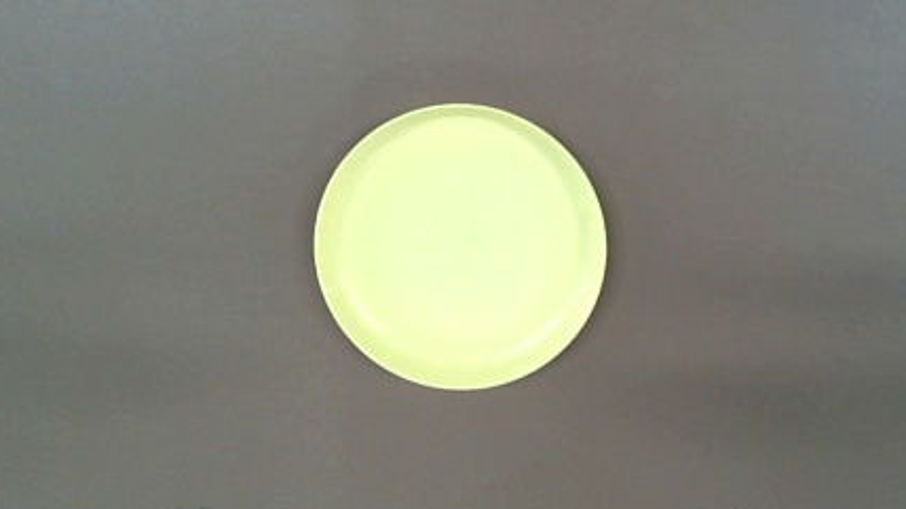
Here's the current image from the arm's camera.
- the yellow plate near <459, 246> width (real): 7.2 inches
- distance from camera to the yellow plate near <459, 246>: 20.7 inches
